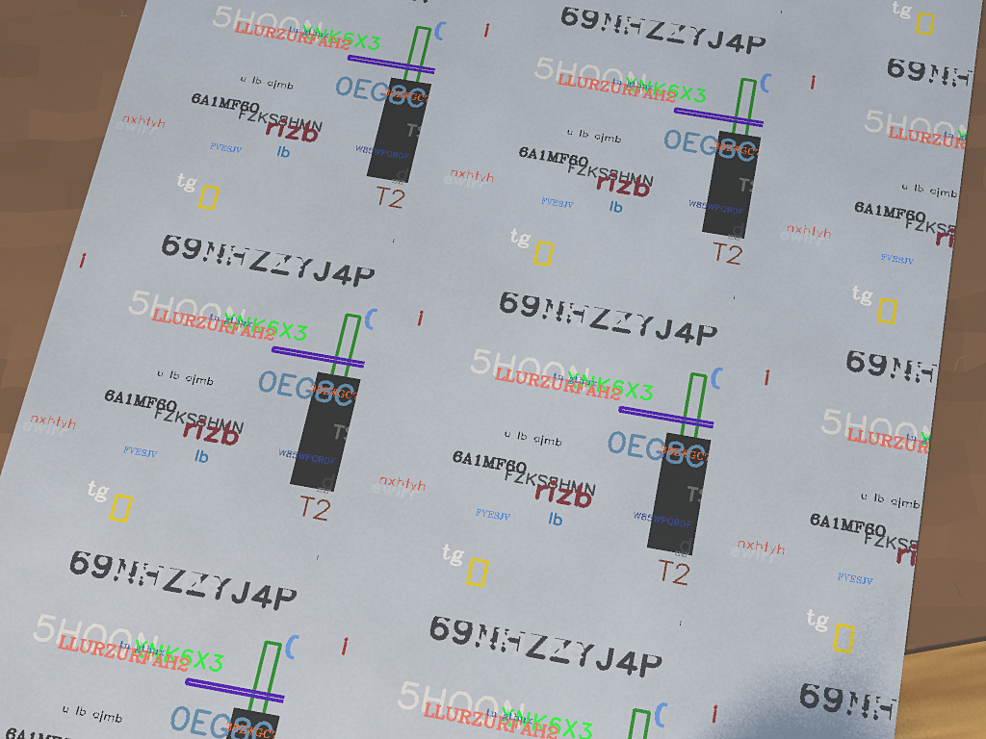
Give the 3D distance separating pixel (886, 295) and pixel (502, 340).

3.7 in

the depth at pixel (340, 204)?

21.8 in

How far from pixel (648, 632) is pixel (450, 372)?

3.1 in

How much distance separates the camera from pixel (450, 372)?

21.1 in

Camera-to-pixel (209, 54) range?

22.6 in

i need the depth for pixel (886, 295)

21.4 in

